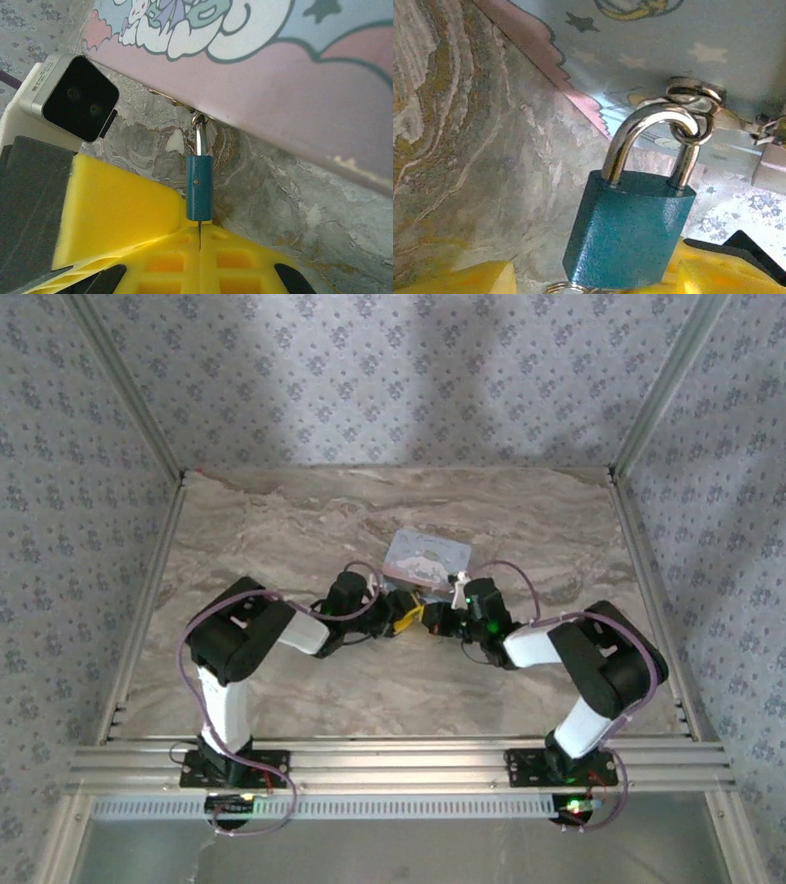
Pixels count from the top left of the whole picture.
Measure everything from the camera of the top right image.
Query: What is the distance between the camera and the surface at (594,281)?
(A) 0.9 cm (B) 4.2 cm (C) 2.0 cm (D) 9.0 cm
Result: D
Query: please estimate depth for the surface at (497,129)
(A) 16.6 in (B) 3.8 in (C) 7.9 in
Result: B
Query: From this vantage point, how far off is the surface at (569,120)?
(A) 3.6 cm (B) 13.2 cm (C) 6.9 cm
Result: B
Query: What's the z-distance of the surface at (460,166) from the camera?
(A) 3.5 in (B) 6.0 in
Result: A
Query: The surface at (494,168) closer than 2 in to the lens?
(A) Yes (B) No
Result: B
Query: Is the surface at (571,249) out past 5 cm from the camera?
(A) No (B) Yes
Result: B
